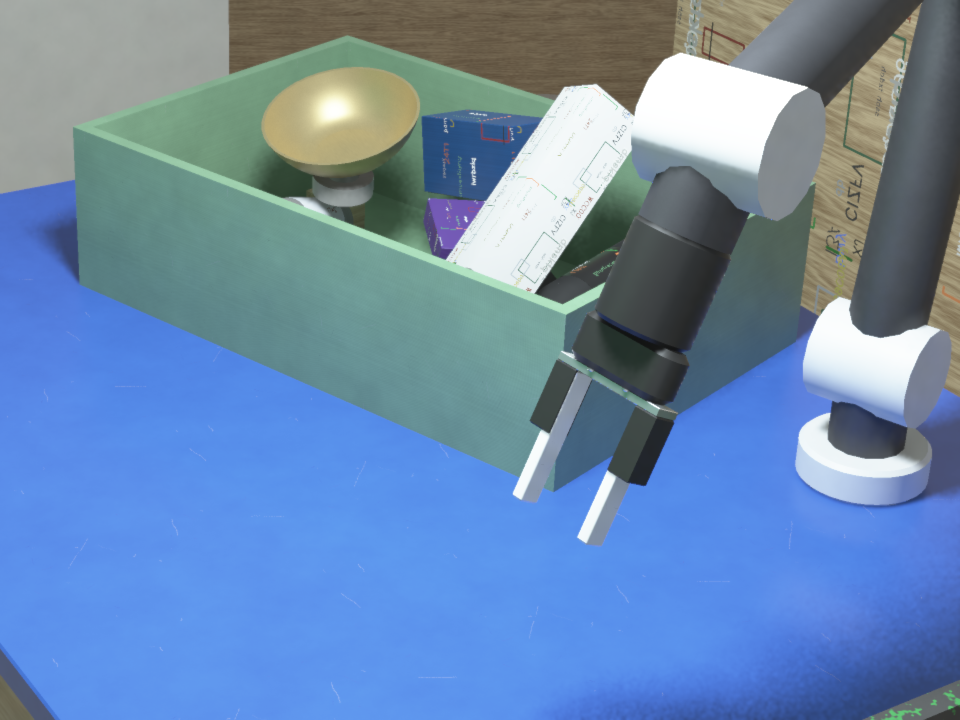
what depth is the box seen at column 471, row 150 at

2.09 m.

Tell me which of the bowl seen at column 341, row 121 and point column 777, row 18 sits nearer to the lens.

Point column 777, row 18.

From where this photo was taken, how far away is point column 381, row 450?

1.89 m.

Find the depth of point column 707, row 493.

1.85 m.

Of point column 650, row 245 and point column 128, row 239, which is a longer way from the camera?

Point column 128, row 239.

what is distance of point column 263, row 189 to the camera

2.32 m.

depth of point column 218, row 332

2.05 m.

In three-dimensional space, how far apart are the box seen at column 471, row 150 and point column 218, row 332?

0.30 m.

